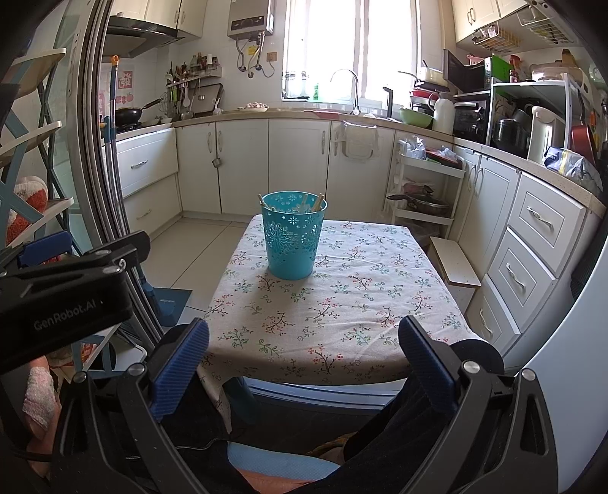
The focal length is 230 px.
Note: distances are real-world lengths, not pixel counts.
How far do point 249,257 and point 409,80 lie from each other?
6.095 ft

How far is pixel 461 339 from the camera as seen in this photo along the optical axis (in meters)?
0.341

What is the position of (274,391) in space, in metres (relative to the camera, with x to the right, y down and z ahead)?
(-0.097, 0.442, 0.660)

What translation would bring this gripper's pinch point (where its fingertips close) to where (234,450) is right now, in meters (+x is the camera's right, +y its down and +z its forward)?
(-0.100, 0.238, 0.102)

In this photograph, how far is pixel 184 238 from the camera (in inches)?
56.38

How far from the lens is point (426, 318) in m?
0.397

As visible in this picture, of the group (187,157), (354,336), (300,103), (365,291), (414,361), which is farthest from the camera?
(300,103)

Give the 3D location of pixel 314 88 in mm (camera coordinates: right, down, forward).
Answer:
(81, -1309, 1505)

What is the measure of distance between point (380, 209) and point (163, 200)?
146.4cm

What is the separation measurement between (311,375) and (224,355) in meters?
0.140

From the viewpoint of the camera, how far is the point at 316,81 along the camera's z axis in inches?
58.34

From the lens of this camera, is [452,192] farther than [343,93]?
No

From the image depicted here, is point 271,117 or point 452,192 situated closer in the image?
point 452,192

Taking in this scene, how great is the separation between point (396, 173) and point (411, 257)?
71.7cm

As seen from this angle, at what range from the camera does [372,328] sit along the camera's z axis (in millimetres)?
383

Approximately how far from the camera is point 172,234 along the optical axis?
1.469 m

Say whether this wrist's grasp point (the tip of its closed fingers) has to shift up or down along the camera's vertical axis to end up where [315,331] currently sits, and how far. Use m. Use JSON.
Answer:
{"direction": "down", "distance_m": 0.091}

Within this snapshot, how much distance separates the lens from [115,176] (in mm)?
526

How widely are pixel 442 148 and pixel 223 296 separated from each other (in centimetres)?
127.8

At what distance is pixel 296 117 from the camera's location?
117.3 cm

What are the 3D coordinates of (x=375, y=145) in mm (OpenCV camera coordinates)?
(363, -563, 1072)

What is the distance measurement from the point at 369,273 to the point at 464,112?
1.490m

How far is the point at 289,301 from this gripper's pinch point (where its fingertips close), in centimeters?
31.5

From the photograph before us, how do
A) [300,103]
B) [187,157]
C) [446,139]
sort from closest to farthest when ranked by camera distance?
1. [446,139]
2. [187,157]
3. [300,103]

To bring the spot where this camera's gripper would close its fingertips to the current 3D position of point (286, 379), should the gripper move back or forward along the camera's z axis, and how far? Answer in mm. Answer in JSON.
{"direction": "forward", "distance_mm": 215}

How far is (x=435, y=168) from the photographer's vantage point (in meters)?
0.945

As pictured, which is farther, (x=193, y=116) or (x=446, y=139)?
(x=193, y=116)
